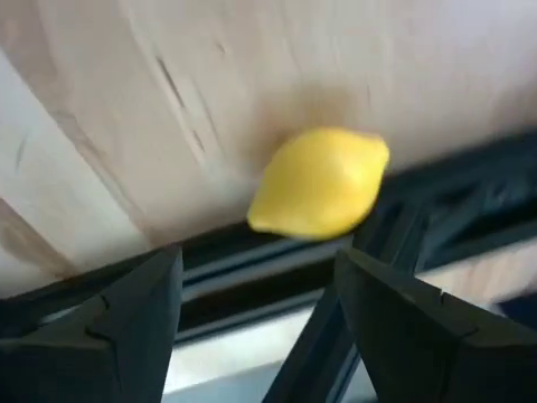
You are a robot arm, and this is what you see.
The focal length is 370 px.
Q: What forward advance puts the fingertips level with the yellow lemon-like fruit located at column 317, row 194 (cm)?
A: 4.7 cm
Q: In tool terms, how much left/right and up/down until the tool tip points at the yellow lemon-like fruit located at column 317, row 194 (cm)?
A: 2.4 cm right, 0.5 cm up
